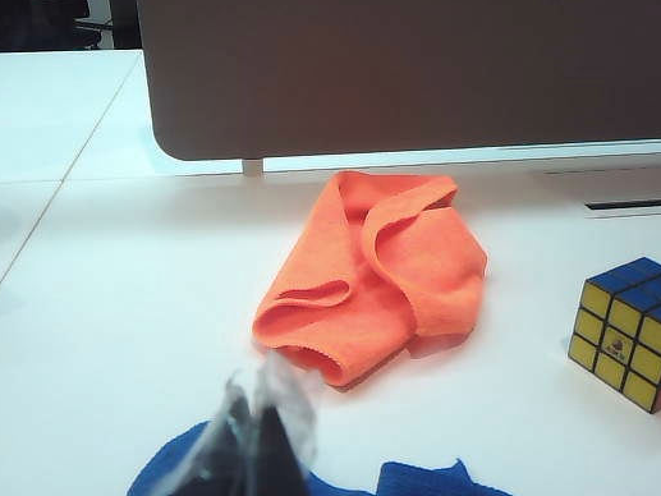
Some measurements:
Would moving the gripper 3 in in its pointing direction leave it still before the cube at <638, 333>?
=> Yes.
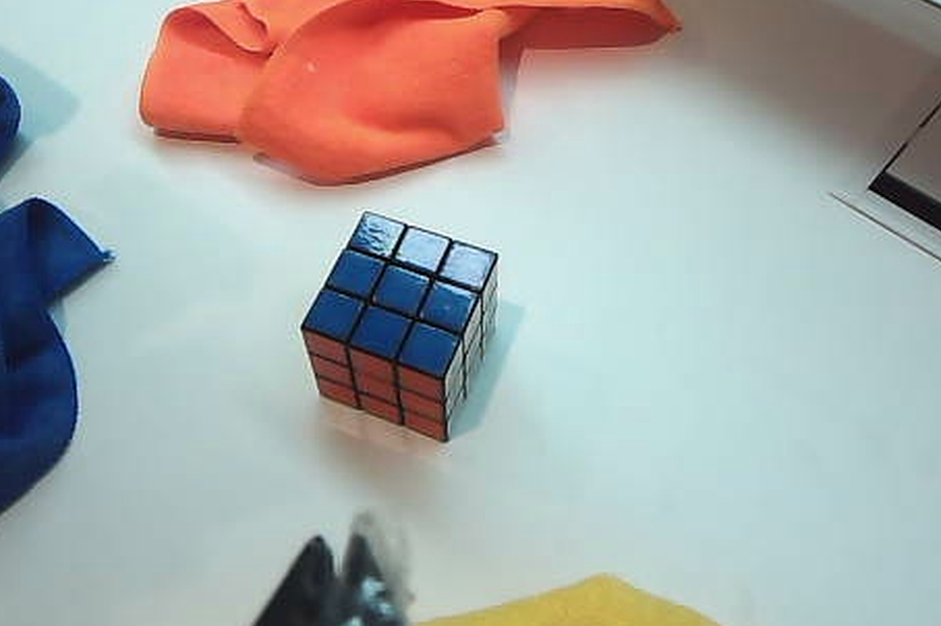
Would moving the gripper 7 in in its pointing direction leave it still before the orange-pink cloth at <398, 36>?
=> Yes.
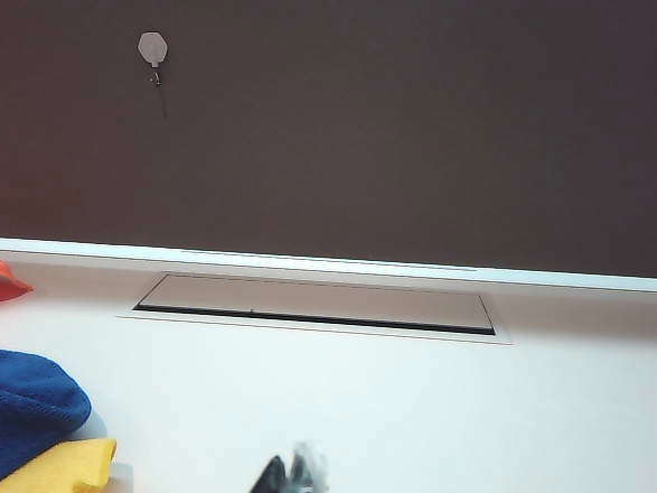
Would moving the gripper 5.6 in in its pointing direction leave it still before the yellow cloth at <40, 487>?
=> No.
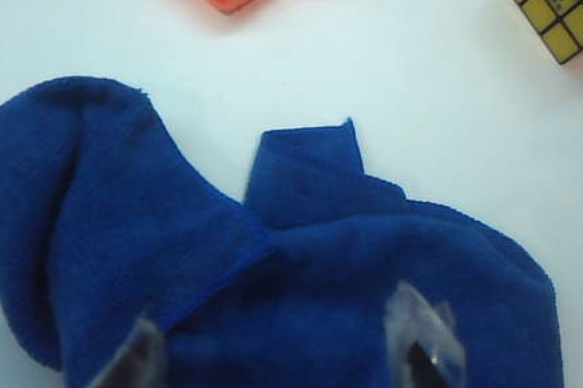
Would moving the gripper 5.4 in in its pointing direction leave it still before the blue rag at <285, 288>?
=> No.
